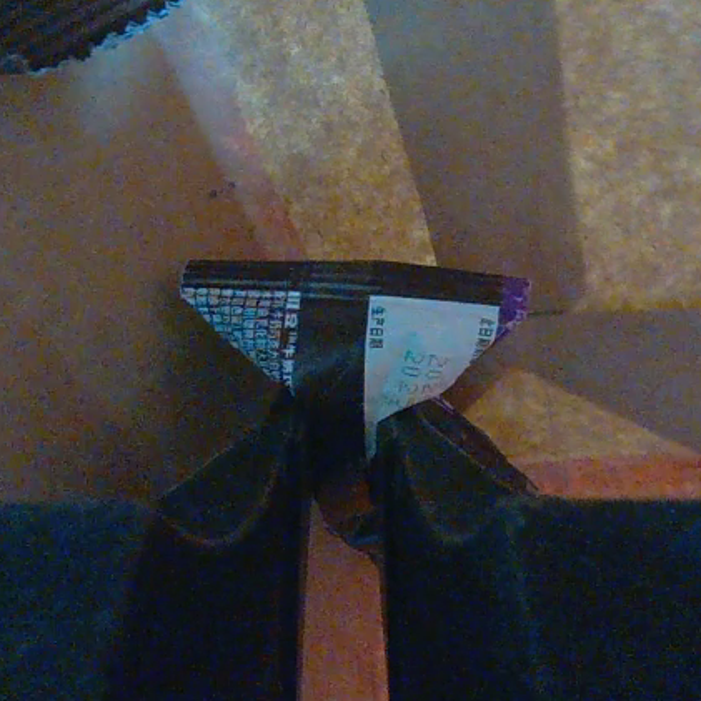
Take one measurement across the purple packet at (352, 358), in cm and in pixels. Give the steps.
Real size ≈ 2.9 cm
Opposite edges: (351, 430), (355, 261)
Apparent size = √((355 - 351)² + (430 - 261)²) = 169 px
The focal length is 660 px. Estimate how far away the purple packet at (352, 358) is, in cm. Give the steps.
Distance from the camera = focal length · real size / apparent size = 660 · 2.9 / 169 = 11.3 cm
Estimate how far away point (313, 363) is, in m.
0.114
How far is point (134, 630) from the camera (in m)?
0.032
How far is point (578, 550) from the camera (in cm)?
3.3
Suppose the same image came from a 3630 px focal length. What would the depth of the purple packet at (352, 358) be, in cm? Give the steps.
Distance from the camera = focal length · real size / apparent size = 3630 · 2.9 / 169 = 62.3 cm
